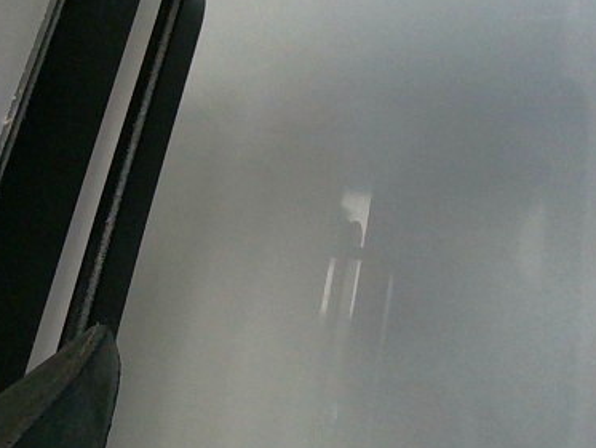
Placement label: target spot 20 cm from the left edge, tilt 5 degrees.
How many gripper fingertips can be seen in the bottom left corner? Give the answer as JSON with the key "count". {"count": 1}
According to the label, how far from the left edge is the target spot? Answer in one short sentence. The target spot is 20 cm from the left edge.
What's the range from the camera to the spot at column 154, row 122? 16.7 cm
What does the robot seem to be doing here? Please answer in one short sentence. It seems to be moving close to a smooth grey panel with a black strip along its side, though the exact task isn't clear.
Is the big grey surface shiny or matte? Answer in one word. Shiny
